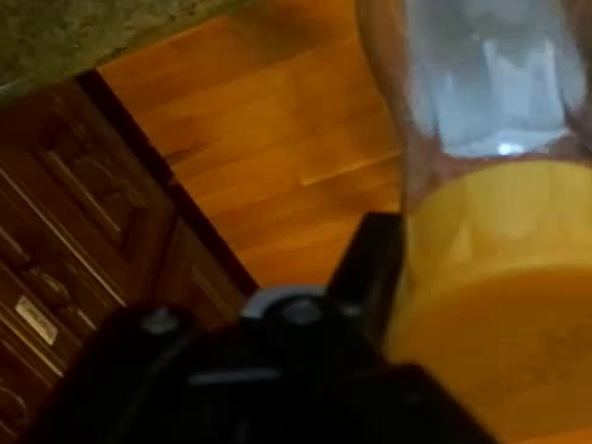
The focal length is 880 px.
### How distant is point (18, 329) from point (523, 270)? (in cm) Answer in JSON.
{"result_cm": 116.5}

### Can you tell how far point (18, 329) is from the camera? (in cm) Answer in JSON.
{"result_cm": 120.7}

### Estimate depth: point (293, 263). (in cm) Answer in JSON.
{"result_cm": 184.4}

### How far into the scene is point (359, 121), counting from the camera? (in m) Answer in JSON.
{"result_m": 1.580}

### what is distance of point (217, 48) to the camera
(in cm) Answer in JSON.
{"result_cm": 149.3}

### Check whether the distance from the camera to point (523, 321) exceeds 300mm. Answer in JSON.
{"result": false}

